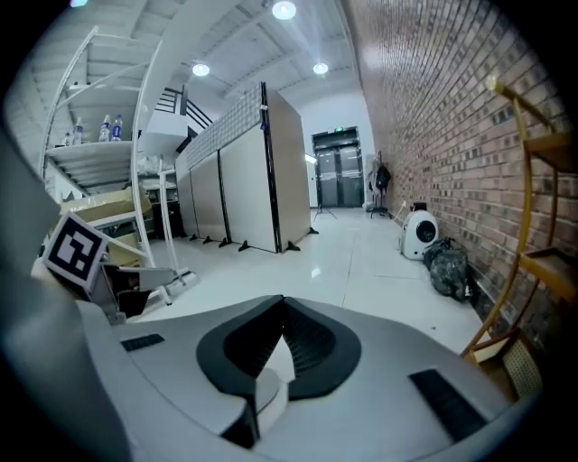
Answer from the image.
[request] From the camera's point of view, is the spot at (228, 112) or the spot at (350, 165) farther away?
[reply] spot at (350, 165)
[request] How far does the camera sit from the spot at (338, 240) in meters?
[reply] 1.63
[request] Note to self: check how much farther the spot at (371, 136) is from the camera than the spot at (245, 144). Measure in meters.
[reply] 2.67
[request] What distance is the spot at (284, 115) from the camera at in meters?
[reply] 1.31
